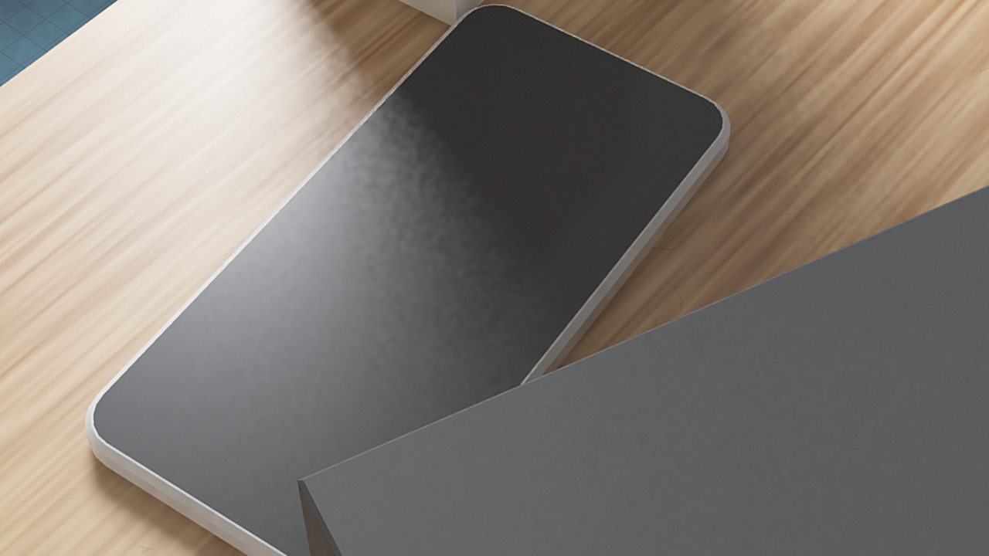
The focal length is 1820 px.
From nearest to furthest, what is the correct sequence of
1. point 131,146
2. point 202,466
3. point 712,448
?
point 712,448 < point 202,466 < point 131,146

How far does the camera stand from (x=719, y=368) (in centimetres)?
31.4

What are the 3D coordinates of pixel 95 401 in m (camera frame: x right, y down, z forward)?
(-0.085, 0.026, 0.389)

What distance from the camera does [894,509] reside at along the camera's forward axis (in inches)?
11.69

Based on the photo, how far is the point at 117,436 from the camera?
1.256ft

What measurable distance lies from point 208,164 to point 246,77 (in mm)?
30

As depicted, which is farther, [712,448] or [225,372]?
[225,372]

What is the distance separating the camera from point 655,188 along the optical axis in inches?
16.66

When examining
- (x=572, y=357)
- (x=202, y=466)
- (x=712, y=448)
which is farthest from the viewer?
(x=572, y=357)

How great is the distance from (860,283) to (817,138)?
0.407ft

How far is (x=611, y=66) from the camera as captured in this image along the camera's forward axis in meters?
0.447

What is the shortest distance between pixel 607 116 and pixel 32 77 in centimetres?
14.5

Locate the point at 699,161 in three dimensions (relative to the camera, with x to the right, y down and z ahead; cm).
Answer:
(4.8, -2.8, 42.8)

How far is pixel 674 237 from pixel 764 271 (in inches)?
0.88

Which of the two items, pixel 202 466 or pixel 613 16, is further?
pixel 613 16

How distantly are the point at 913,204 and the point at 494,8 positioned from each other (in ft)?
0.378

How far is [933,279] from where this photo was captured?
325mm

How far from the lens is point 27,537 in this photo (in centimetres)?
37.8

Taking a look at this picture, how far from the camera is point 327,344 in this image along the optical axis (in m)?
0.397

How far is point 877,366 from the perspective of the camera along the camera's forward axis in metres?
0.314

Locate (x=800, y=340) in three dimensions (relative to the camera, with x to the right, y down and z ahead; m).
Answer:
(0.053, 0.011, 0.317)

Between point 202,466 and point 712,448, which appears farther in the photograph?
point 202,466

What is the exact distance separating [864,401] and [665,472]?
0.122ft
